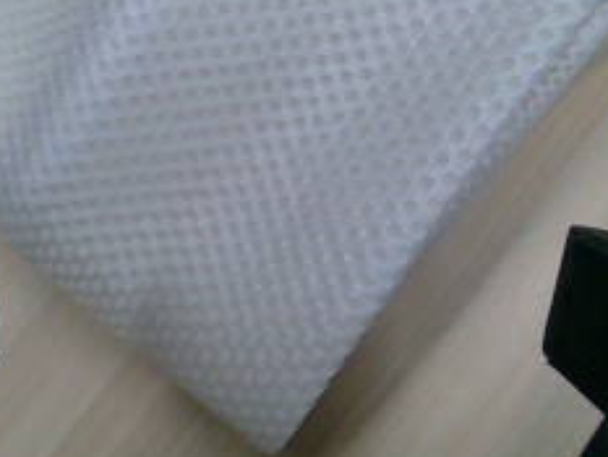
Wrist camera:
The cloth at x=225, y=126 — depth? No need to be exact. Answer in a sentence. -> Seen from the camera, the cloth at x=225, y=126 lies at a depth of 14 cm.
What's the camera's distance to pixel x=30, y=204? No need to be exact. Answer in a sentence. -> Pixel x=30, y=204 lies at roughly 14 cm from the camera.
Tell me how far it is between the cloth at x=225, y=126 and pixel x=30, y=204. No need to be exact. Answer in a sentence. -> The Euclidean distance from the cloth at x=225, y=126 to pixel x=30, y=204 measures 5 cm.
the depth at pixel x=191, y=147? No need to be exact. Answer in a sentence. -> The distance between the lens and pixel x=191, y=147 is 14 cm.
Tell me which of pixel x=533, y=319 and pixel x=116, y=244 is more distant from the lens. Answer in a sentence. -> Comparing how far pixel x=533, y=319 and pixel x=116, y=244 are from the camera, the farther is pixel x=533, y=319.
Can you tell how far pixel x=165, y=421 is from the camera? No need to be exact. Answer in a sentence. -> Pixel x=165, y=421 lies at roughly 14 cm from the camera.
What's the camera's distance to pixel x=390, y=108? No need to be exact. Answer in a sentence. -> The distance from the camera to pixel x=390, y=108 is 13 cm.
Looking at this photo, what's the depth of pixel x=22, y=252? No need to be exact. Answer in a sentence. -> Pixel x=22, y=252 is at a depth of 14 cm.
